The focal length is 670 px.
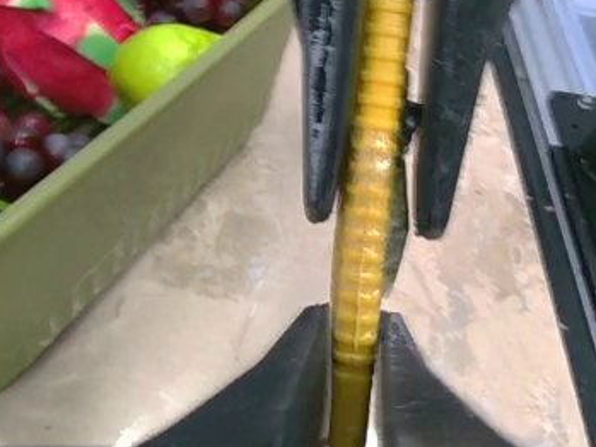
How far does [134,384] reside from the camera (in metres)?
0.406

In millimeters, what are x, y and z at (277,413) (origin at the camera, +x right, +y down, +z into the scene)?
(-3, 25, 89)

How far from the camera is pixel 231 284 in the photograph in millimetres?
457

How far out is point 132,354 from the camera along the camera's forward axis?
417 mm

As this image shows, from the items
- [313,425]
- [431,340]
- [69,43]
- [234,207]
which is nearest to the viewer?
[313,425]

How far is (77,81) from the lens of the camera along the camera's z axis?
435 millimetres

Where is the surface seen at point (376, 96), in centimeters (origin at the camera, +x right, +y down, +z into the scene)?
(1.4, -2.2, 11.3)

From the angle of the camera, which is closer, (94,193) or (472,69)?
(472,69)

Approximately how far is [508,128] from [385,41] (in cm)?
53.5

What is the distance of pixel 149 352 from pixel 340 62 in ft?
1.122

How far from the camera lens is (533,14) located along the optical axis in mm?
727

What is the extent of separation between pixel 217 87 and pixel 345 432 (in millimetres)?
275

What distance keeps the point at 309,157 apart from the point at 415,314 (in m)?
0.368

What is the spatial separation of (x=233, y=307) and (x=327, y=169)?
0.341 metres

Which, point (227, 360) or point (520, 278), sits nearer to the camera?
point (227, 360)

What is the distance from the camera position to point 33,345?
1.214ft

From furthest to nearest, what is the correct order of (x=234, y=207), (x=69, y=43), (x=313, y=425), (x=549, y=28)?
(x=549, y=28)
(x=234, y=207)
(x=69, y=43)
(x=313, y=425)

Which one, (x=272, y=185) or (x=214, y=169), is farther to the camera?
(x=272, y=185)

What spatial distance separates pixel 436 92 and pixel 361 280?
0.119 feet

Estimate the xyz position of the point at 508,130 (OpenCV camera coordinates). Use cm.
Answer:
(19.8, -8.8, 60.7)

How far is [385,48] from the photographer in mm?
111

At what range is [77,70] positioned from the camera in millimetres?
431

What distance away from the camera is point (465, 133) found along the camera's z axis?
112mm
